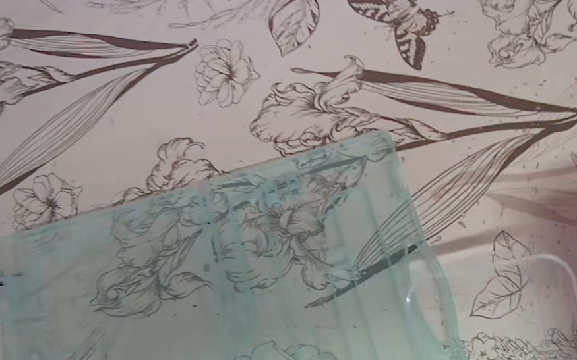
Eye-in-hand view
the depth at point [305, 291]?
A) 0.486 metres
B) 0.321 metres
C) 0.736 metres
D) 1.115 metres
B

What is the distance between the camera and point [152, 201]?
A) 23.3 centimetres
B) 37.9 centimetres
B

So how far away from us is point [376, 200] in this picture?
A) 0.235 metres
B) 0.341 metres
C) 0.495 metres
B

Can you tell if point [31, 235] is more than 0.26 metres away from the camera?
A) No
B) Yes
B

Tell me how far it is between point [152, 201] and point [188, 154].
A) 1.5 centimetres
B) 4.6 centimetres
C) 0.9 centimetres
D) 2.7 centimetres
B

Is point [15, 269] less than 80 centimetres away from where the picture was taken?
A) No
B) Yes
B

